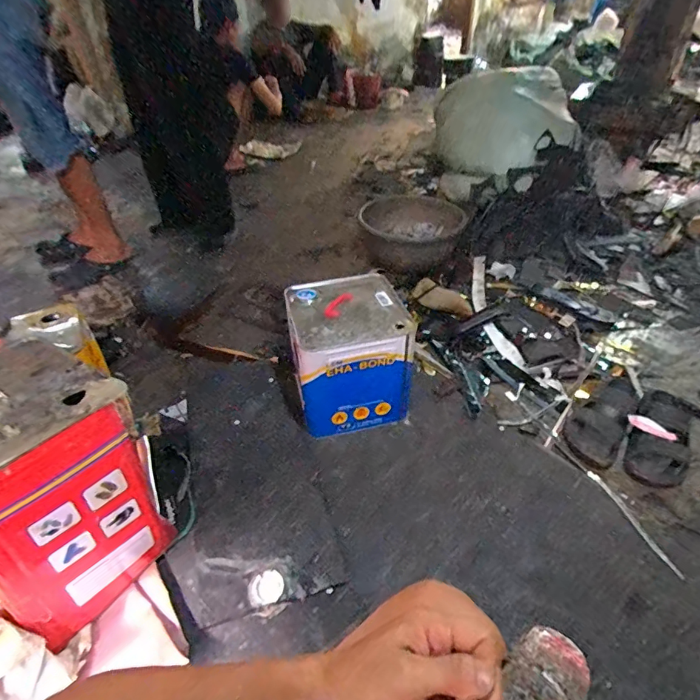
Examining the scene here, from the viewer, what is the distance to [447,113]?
1.822 meters

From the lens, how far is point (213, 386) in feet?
3.654

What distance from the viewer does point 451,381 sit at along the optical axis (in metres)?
1.089

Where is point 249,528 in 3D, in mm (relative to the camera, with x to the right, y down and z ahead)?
(-187, 332, 822)

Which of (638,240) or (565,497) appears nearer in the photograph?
(565,497)

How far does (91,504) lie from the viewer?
57.7 centimetres

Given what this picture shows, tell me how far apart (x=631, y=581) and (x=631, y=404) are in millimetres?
410

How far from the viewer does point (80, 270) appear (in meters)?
1.554

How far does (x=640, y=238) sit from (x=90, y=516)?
183.1cm

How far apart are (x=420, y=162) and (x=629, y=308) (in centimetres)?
141.6

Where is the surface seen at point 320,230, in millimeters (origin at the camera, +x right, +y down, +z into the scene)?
(-105, -427, 1577)

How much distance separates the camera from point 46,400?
1.988ft

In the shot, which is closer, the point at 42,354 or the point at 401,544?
the point at 42,354

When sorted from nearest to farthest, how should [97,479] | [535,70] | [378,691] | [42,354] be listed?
[378,691]
[97,479]
[42,354]
[535,70]

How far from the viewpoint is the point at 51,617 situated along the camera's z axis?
59.3cm

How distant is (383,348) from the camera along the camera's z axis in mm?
850

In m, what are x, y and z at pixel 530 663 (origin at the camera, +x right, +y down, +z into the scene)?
(0.137, 0.238, 0.335)

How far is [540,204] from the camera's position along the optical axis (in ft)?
5.415

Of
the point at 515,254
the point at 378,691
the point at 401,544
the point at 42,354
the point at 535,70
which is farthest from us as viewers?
the point at 535,70

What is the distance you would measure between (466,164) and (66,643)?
1.845 metres

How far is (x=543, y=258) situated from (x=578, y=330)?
370 millimetres

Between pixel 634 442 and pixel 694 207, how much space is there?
132.8 centimetres

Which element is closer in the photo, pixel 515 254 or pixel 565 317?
pixel 565 317
